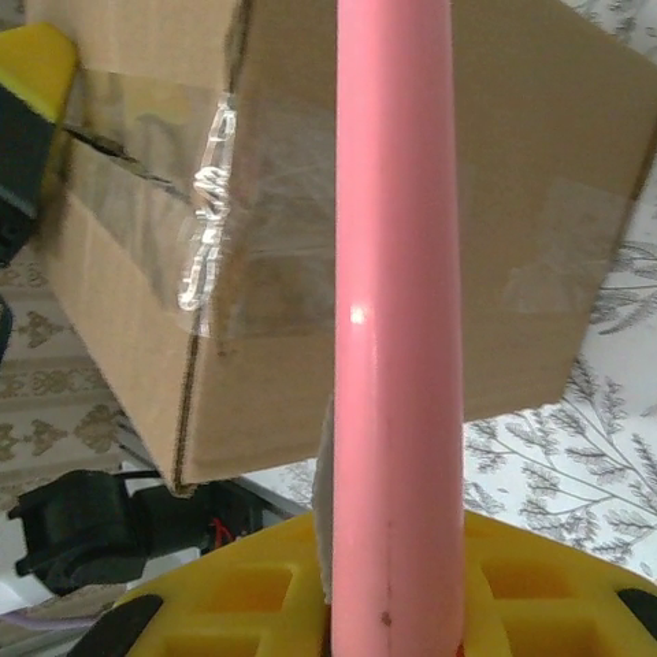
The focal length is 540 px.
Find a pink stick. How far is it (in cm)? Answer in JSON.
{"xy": [397, 591], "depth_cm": 4.9}
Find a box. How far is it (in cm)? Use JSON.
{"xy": [221, 377], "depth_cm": 11.9}
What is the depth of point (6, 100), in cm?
18.8
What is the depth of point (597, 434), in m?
0.218
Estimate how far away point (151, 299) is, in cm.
13.4
